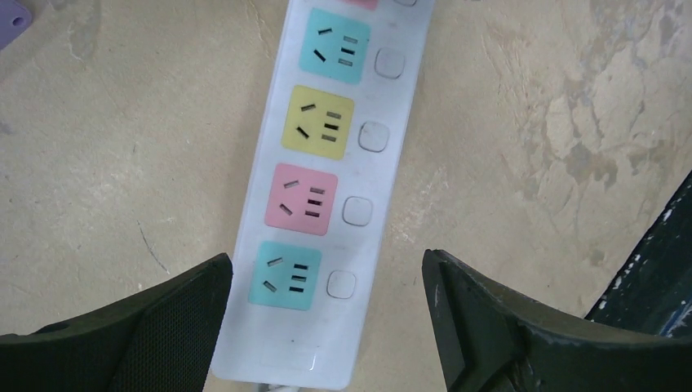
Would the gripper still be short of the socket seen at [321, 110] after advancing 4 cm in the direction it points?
Yes

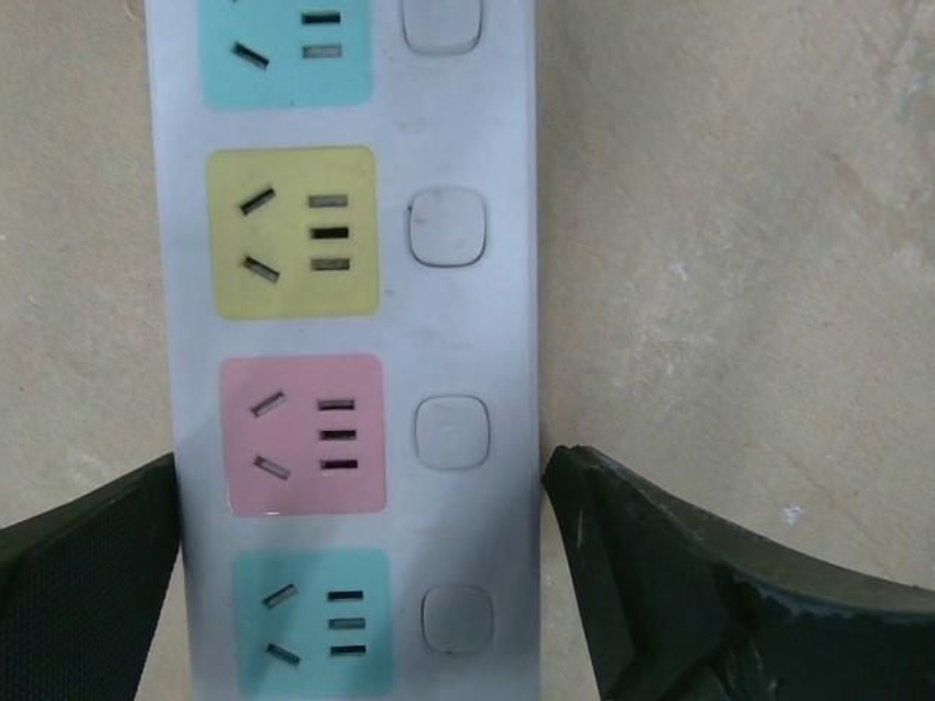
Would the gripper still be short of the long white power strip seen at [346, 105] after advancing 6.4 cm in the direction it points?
No

